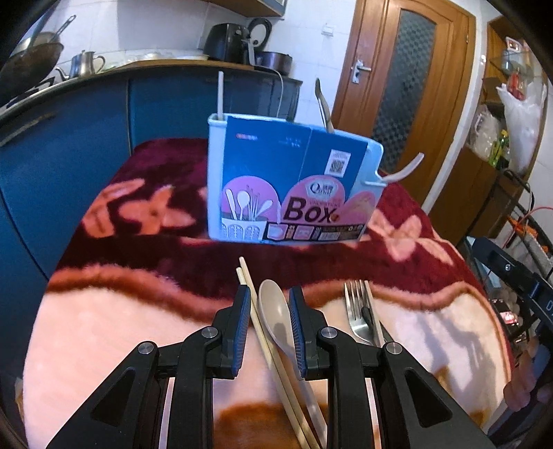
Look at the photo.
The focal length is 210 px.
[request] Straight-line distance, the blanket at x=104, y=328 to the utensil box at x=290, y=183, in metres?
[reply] Around 0.20 metres.
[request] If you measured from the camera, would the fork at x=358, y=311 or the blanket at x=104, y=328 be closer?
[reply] The blanket.
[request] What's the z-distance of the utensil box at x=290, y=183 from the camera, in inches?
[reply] Around 7 inches.
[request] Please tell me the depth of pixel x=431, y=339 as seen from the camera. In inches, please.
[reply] Around 6 inches.
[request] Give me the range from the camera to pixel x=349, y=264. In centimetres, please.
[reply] Around 21 centimetres.
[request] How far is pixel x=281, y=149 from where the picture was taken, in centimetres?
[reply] Around 16 centimetres.
